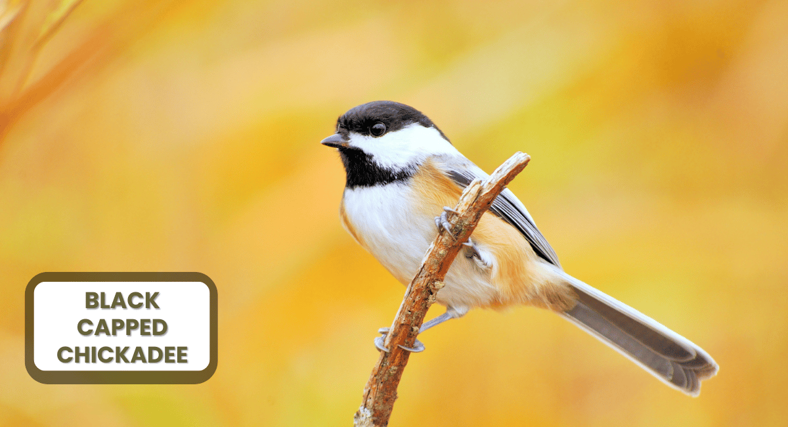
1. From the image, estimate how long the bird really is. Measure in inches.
4.9
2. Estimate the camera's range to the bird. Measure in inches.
6.5
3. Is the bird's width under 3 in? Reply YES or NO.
YES.
